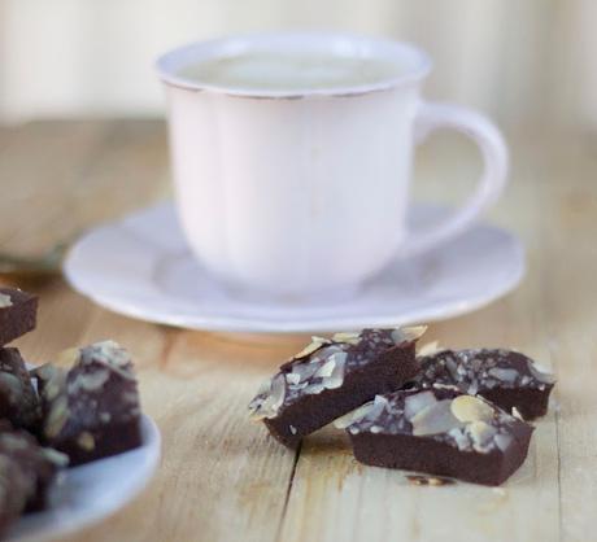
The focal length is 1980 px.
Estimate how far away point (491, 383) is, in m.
0.554
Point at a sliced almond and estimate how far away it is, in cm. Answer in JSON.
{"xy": [435, 419], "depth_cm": 51.9}
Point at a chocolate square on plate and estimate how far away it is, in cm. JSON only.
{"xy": [91, 403], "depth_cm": 49.5}
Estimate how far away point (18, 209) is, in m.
0.769
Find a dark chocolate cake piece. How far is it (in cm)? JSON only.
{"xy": [438, 435], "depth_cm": 51.7}
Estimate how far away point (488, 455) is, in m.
0.514
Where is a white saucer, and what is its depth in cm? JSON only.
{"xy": [197, 301], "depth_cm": 64.1}
